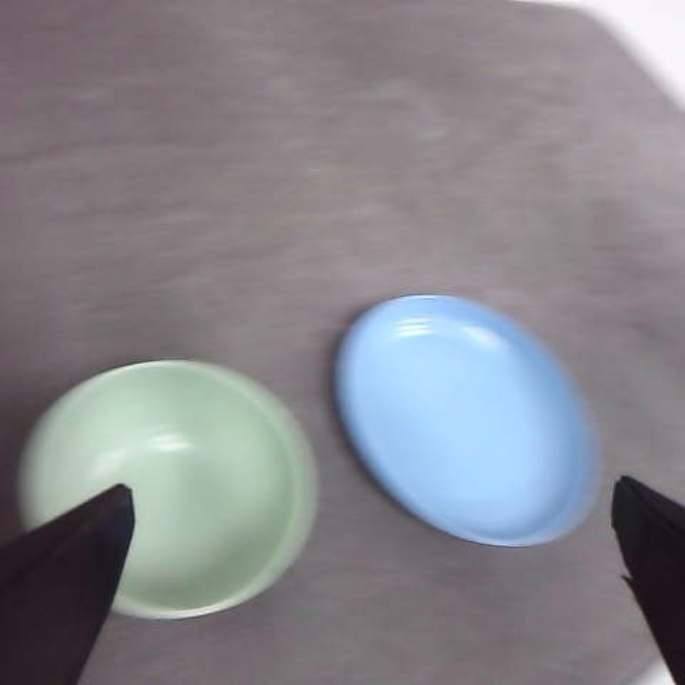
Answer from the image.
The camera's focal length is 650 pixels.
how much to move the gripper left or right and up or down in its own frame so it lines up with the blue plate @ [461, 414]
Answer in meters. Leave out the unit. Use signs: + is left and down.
(-0.064, 0.153)
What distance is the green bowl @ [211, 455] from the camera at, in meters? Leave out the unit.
0.396
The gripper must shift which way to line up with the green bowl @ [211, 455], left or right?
left
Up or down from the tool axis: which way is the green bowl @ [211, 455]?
down
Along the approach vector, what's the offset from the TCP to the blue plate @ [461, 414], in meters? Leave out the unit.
0.338
